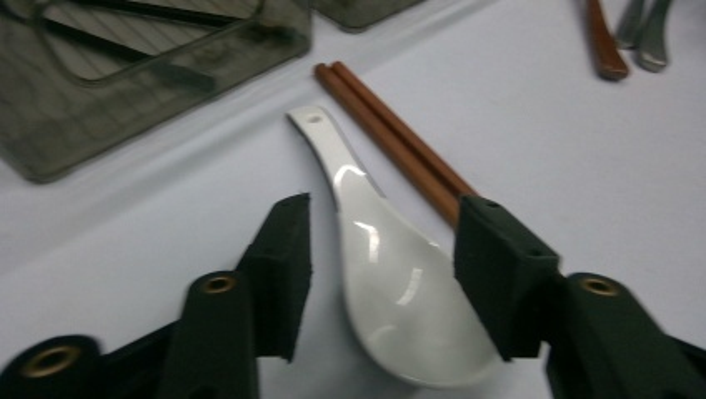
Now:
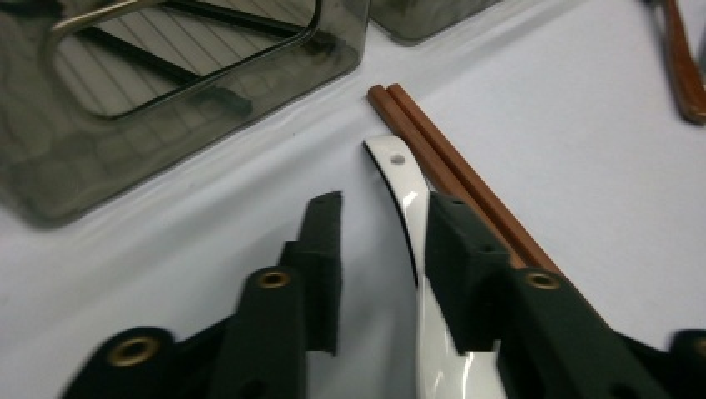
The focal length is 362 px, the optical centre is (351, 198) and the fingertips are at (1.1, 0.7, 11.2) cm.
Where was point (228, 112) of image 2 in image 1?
[193, 87]
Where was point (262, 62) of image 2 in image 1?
[216, 42]
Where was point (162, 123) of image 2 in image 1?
[135, 96]
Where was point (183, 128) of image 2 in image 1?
[155, 101]
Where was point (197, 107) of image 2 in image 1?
[165, 83]
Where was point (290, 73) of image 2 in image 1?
[246, 55]
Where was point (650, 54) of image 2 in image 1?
[571, 27]
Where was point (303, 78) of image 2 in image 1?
[259, 60]
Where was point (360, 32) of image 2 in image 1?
[305, 19]
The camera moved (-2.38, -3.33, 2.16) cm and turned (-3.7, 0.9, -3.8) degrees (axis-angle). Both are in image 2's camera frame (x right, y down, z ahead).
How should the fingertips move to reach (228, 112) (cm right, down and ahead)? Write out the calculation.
In image 1: (193, 87)
Lens distortion: small
Corrected for the turn = (193, 87) rotated by (3.7, -0.9, 3.8) degrees = (191, 49)
Disparity in y = 49 - 112 = -63 px
Pixels from centre = 49 - 198 = -149 px
Depth = (focal length * move down - pixels from centre * move ahead) / disparity = (362 * (-3.33) - (-149) * 2.16) / (-63) = (-1205.46 - (-321.84)) / (-63) = -883.62 / (-63) = 14.0 cm
Right of the camera = (x - centre x) * depth / focal length = (228 - 351) * 14.0 / 362 = -4.8 cm
Down from the camera = (y - centre y) * depth / focal length = (112 - 198) * 14.0 / 362 = -3.3 cm
From the fingertips = (right, down, depth) - fingertips = (-4.8, -3.3, 14.0) - (1.1, 0.7, 11.2) = (-5.9, -4.0, 2.8) cm
If I closed now, would that point be between the fingertips? no
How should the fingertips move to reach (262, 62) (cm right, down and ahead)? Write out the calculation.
In image 1: (216, 42)
Lens distortion: small
Corrected for the turn = (216, 42) rotated by (3.7, -0.9, 3.8) degrees = (217, 3)
Disparity in y = 3 - 62 = -59 px
Pixels from centre = 3 - 198 = -195 px
Depth = (focal length * move down - pixels from centre * move ahead) / disparity = (362 * (-3.33) - (-195) * 2.16) / (-59) = (-1205.46 - (-421.2)) / (-59) = -784.26 / (-59) = 13.3 cm
Right of the camera = (x - centre x) * depth / focal length = (262 - 351) * 13.3 / 362 = -3.3 cm
Down from the camera = (y - centre y) * depth / focal length = (62 - 198) * 13.3 / 362 = -5.0 cm
From the fingertips = (right, down, depth) - fingertips = (-3.3, -5.0, 13.3) - (1.1, 0.7, 11.2) = (-4.4, -5.7, 2.1) cm
If I closed now, would that point be between the fingertips? no
